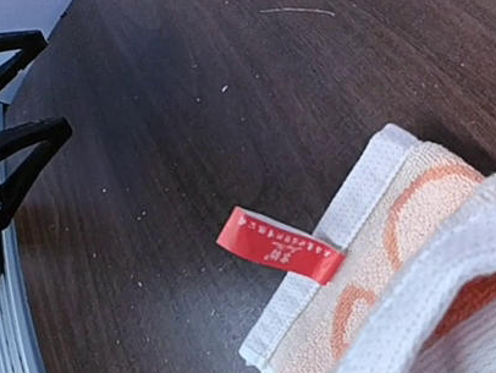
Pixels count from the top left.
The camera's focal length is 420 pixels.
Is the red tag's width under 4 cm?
Yes
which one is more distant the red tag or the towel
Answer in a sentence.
Given the red tag and the towel, the farther one from the lens is the red tag.
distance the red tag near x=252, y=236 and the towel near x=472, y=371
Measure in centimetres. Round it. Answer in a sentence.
The actual distance between the red tag near x=252, y=236 and the towel near x=472, y=371 is close to 9 cm.
